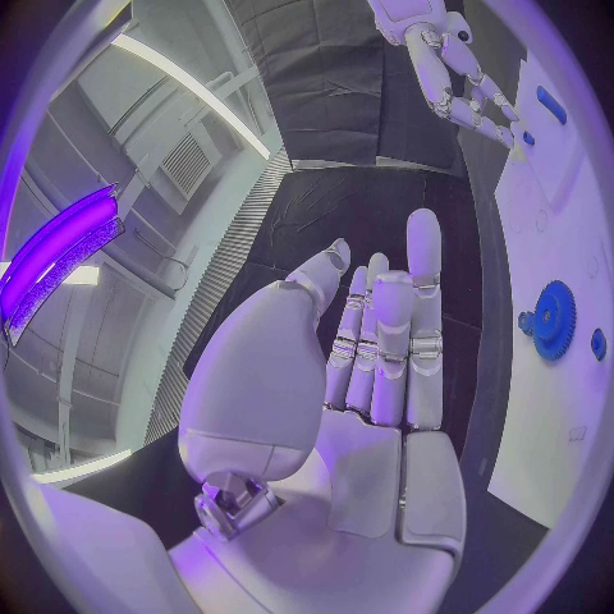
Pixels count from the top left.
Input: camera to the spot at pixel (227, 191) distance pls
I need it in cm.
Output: Looks like 144.9 cm.
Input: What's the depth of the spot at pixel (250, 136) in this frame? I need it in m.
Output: 1.196 m.
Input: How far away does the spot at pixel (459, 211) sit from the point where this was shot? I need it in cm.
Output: Roughly 60.9 cm.
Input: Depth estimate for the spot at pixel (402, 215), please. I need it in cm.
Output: The spot at pixel (402, 215) sits about 70.5 cm away.
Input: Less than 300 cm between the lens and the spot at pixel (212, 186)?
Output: Yes
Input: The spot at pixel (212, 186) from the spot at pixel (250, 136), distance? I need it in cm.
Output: I get 63.3 cm.
